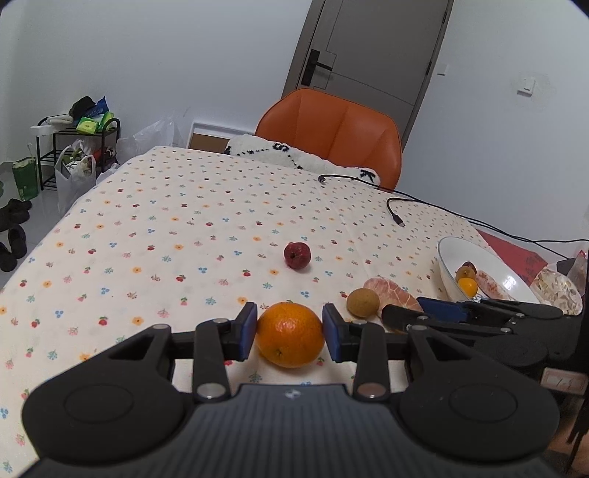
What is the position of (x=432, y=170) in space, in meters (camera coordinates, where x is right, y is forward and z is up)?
(0.789, 1.362, 0.427)

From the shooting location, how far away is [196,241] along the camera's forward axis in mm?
244

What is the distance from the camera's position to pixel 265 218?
312 millimetres

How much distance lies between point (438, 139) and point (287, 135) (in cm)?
101.9

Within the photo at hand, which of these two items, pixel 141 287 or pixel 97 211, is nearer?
pixel 141 287

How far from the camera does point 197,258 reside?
226mm

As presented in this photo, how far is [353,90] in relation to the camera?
1.435m

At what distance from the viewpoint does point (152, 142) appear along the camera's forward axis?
49.49 inches

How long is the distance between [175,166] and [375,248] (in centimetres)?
30.5

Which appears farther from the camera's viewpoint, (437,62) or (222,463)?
(437,62)

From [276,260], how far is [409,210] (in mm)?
355

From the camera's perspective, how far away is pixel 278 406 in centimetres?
5.4

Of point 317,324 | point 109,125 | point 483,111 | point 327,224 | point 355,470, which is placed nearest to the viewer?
point 355,470

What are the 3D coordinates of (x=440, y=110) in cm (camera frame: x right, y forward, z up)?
(87.5, 130.3, 80.4)

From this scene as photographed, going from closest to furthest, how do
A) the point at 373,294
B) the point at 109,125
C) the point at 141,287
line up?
the point at 141,287 → the point at 373,294 → the point at 109,125

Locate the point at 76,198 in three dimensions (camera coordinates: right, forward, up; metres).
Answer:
(-1.196, 1.154, 0.264)

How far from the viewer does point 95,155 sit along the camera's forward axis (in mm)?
1249

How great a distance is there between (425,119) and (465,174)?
0.546m

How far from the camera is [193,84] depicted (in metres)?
1.325

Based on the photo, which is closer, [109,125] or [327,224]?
[327,224]

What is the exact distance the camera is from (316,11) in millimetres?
1127

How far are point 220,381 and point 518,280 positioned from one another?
0.435m

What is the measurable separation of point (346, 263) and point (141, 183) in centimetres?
26.7
